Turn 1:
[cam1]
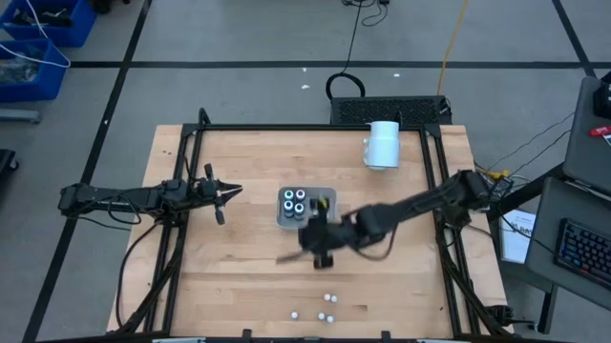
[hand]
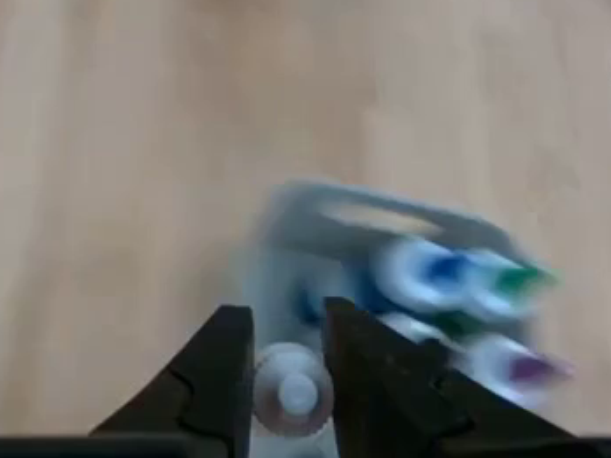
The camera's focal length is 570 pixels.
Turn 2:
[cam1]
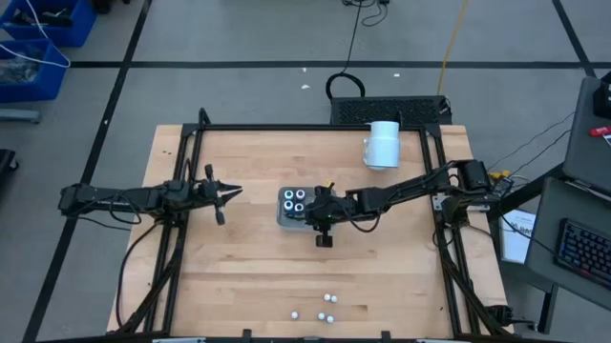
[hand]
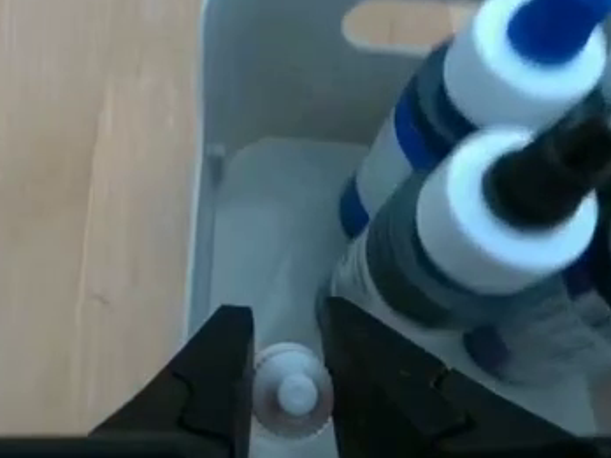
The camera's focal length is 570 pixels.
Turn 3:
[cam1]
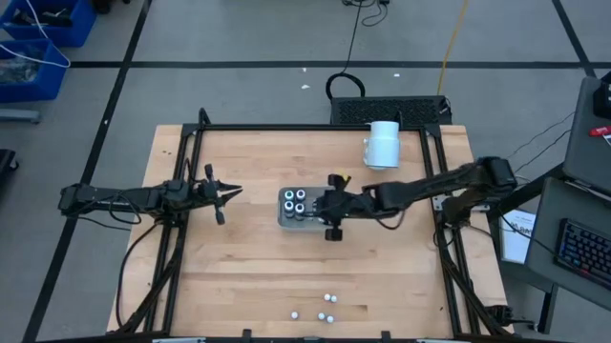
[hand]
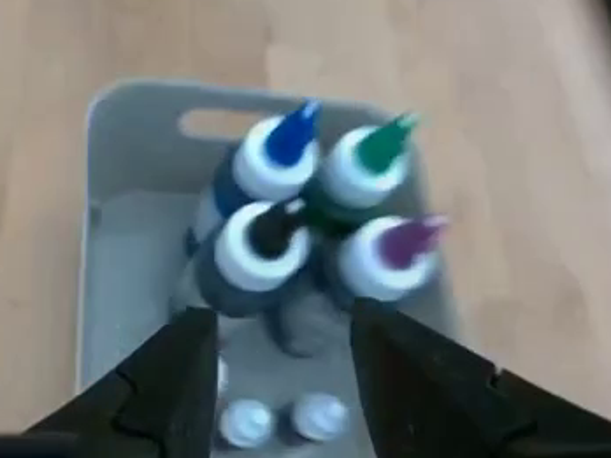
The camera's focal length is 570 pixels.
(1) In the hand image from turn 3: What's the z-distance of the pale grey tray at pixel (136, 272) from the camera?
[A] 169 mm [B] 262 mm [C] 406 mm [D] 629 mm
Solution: B
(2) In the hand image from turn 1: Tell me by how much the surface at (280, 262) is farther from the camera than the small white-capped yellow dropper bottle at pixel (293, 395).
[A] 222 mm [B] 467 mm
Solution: A
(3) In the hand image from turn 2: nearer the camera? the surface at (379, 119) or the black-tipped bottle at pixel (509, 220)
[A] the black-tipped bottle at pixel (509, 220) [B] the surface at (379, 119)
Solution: A
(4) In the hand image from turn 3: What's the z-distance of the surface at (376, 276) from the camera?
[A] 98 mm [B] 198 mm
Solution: B
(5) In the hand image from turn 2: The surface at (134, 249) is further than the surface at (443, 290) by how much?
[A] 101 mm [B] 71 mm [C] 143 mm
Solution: B
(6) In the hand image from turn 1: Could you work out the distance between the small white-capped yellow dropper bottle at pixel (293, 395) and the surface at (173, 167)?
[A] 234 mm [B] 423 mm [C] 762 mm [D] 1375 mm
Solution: A
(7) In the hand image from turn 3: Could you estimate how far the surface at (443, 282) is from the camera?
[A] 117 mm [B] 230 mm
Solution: B
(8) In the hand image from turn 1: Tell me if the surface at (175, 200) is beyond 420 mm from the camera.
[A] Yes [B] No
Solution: B
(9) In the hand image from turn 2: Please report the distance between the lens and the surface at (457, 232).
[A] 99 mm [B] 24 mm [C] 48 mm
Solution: A
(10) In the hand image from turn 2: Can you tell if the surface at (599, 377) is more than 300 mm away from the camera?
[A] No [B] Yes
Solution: A
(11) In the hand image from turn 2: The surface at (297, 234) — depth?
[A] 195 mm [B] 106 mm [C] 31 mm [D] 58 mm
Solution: A
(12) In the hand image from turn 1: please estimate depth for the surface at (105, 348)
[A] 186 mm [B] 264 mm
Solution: B
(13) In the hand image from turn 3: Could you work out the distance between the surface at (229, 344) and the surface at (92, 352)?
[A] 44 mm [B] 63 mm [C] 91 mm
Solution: B
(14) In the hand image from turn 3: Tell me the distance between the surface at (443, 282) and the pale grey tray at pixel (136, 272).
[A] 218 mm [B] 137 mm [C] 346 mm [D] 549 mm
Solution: B
